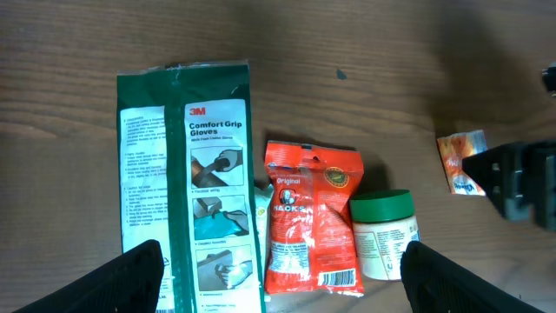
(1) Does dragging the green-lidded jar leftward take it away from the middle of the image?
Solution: no
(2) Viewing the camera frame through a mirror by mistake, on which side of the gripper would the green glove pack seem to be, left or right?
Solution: right
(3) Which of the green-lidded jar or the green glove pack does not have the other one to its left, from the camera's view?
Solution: the green glove pack
